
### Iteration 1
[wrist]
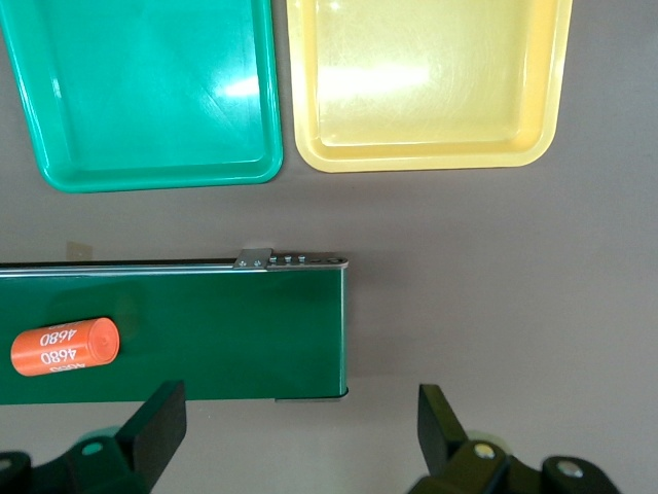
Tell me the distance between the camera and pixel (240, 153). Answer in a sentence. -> From where the picture was taken, pixel (240, 153) is about 429 mm away.

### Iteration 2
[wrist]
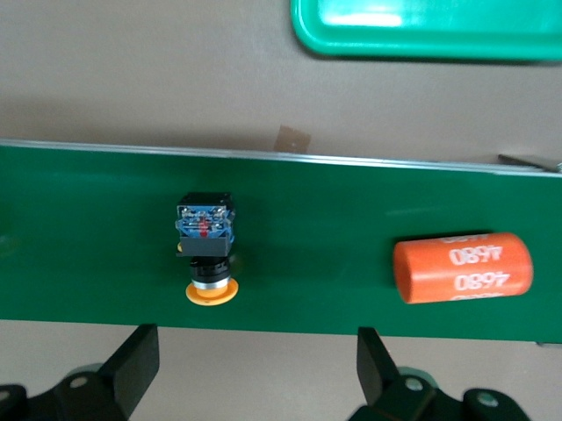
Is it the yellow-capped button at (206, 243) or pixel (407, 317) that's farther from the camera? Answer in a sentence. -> Ranking the yellow-capped button at (206, 243) and pixel (407, 317) by depth, the farther comes out as pixel (407, 317).

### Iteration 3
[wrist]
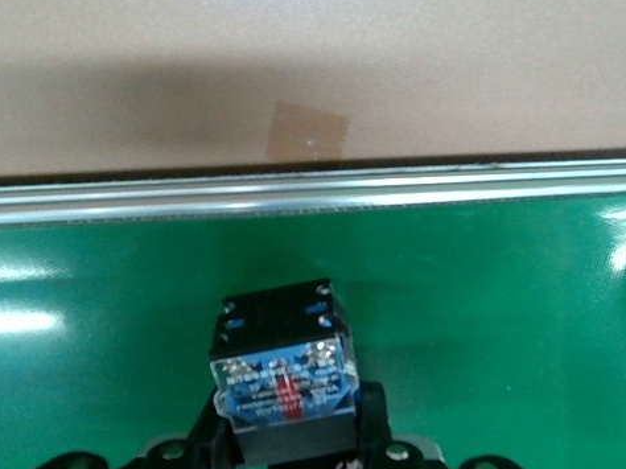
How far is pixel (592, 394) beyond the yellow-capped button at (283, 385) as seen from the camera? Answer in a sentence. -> The difference in camera distance, pixel (592, 394) minus the yellow-capped button at (283, 385), is 78 mm.
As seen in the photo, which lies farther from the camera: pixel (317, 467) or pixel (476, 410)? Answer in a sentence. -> In terms of distance to the camera, between pixel (317, 467) and pixel (476, 410) the larger belongs to pixel (476, 410).

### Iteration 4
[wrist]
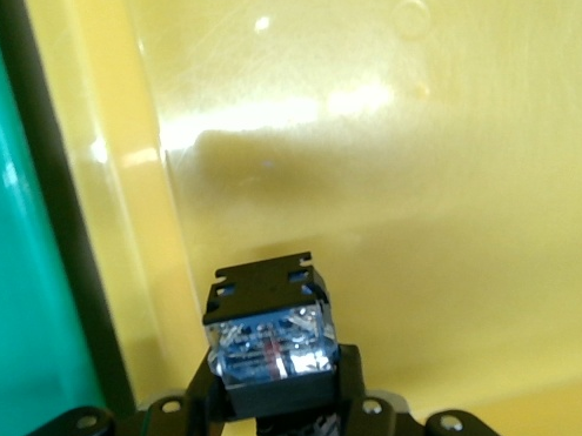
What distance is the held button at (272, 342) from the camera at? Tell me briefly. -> The depth of the held button at (272, 342) is 131 mm.
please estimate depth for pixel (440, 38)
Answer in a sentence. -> In this image, the depth of pixel (440, 38) is roughly 181 mm.
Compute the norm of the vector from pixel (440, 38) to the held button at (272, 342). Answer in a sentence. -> The straight-line distance between pixel (440, 38) and the held button at (272, 342) is 137 mm.
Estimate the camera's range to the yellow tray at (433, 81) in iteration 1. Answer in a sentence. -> The estimated depth of the yellow tray at (433, 81) in iteration 1 from the camera is 413 mm.
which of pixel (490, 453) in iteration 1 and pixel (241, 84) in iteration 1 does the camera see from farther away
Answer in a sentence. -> Comparing how far pixel (490, 453) in iteration 1 and pixel (241, 84) in iteration 1 are from the camera, the farther is pixel (241, 84) in iteration 1.
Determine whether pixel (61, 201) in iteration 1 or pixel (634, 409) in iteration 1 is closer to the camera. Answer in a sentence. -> Depth-wise, of pixel (61, 201) in iteration 1 and pixel (634, 409) in iteration 1, the nearer is pixel (61, 201) in iteration 1.
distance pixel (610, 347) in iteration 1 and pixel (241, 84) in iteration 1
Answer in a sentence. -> Pixel (241, 84) in iteration 1 lies at a distance from pixel (610, 347) in iteration 1 of about 548 mm.
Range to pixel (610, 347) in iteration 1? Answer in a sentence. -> The range from the camera to pixel (610, 347) in iteration 1 is 505 mm.
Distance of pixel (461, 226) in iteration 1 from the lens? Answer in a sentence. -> The z-distance from the camera to pixel (461, 226) in iteration 1 is 457 mm.
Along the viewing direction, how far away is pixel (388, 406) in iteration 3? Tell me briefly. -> The depth of pixel (388, 406) in iteration 3 is 214 mm.
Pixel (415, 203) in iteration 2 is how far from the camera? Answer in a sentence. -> Pixel (415, 203) in iteration 2 appears at a camera distance of 252 mm.
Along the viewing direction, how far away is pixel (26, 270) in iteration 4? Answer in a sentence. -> The range from the camera to pixel (26, 270) in iteration 4 is 191 mm.
